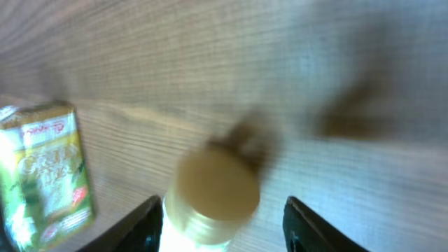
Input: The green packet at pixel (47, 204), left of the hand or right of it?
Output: Left.
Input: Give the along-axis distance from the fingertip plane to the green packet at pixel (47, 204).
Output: 86 millimeters.
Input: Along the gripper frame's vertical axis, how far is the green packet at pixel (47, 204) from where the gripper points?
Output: 82 millimeters down.
